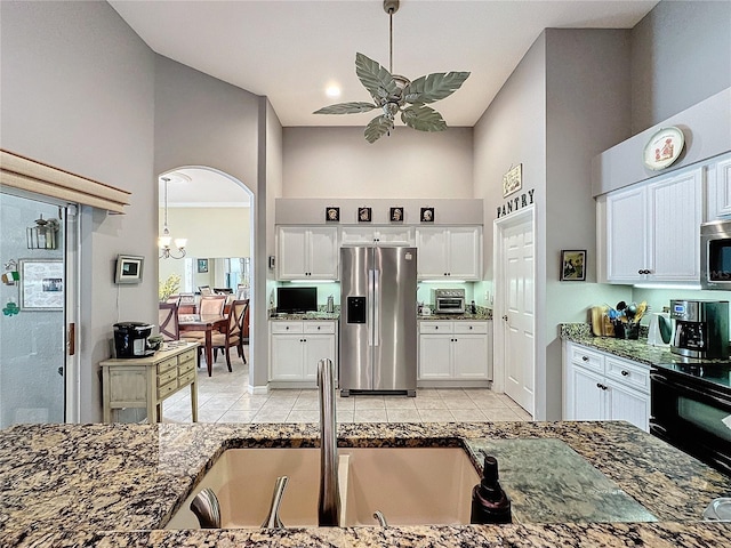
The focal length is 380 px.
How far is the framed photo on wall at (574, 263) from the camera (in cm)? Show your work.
Opposite edges: (573, 249), (573, 281)
Actual span: about 27.2 cm
Span in the image = 281 - 249 = 32 px
Depth = focal length * actual span / span in the image = 380 * 27.2 / 32 = 323.0 cm
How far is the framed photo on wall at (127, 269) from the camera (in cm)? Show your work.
Opposite edges: (114, 269), (143, 269)
Actual span: about 24.3 cm
Span in the image = 143 - 114 = 29 px
Depth = focal length * actual span / span in the image = 380 * 24.3 / 29 = 318.4 cm
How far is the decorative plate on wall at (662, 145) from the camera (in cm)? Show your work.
Opposite edges: (664, 127), (664, 169)
Actual span: about 28.1 cm
Span in the image = 169 - 127 = 42 px
Depth = focal length * actual span / span in the image = 380 * 28.1 / 42 = 254.2 cm
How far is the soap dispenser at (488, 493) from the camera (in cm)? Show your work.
Opposite edges: (490, 455), (490, 524)
Actual span: about 12.4 cm
Span in the image = 524 - 455 = 69 px
Depth = focal length * actual span / span in the image = 380 * 12.4 / 69 = 68.3 cm
